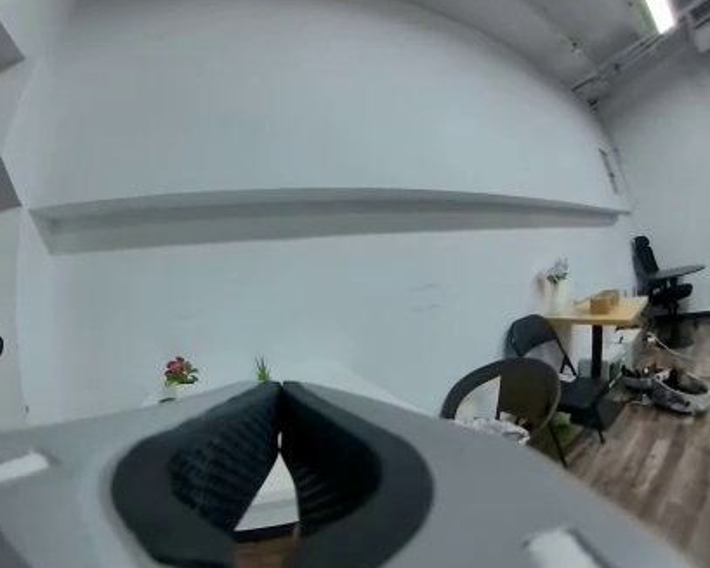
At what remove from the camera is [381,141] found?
108.4 centimetres

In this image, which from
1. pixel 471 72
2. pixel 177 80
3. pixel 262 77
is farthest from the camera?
pixel 471 72

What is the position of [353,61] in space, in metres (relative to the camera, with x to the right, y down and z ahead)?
(0.056, -1.121, 1.084)

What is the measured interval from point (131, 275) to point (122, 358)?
0.334 meters

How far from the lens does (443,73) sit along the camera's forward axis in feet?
4.477

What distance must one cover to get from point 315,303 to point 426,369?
65.2 cm

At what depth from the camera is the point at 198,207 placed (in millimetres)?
881

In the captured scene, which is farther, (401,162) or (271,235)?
(401,162)

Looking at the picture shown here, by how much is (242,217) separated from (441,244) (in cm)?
100.2

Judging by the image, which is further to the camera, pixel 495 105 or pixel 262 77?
pixel 495 105

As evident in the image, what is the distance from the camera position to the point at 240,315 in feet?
3.095

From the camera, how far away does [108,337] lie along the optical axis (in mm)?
714

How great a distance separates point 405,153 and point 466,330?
948 millimetres

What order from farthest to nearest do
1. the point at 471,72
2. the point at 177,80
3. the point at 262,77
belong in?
the point at 471,72 → the point at 262,77 → the point at 177,80

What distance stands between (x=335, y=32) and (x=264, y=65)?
0.543 metres

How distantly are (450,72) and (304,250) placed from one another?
4.996 feet

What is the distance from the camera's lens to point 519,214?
68.28 inches

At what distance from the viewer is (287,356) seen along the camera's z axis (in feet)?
3.334

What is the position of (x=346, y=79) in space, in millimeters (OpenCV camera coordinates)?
(10, -974, 1052)

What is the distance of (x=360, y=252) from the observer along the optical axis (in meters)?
1.178

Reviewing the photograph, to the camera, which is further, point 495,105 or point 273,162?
point 495,105

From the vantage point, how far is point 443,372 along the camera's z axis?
134.8cm

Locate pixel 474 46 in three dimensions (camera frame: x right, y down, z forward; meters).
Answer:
(1.105, -1.833, 1.631)
